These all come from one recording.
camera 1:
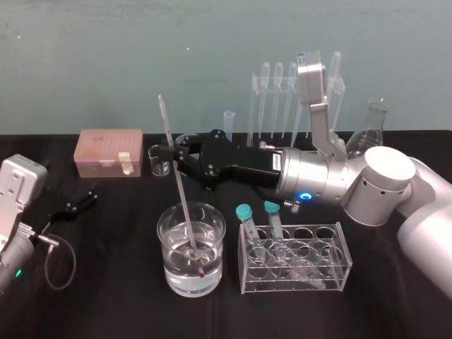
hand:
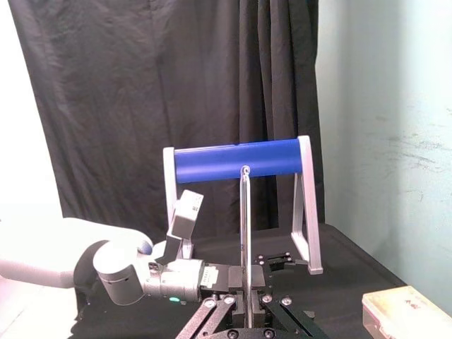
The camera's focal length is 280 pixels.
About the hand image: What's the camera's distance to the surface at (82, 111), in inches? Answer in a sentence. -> From where the picture was taken, the surface at (82, 111) is about 51.9 inches away.
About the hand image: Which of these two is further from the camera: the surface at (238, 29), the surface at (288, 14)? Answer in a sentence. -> Of the surface at (238, 29) and the surface at (288, 14), the one sitting further away is the surface at (238, 29).
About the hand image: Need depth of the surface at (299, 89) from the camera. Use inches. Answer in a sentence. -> The camera sees the surface at (299, 89) at a depth of 34.3 inches.
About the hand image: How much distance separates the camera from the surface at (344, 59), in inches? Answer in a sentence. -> From the lens, the surface at (344, 59) is about 42.8 inches away.
